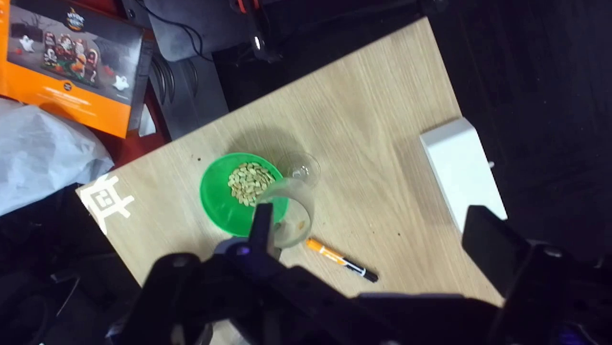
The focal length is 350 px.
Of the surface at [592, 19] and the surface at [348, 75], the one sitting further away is the surface at [592, 19].
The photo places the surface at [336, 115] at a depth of 24 inches.
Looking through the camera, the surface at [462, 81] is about 50 inches away.
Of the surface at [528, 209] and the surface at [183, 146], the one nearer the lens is the surface at [183, 146].
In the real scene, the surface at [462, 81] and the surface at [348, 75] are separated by 34 inches, point to point.
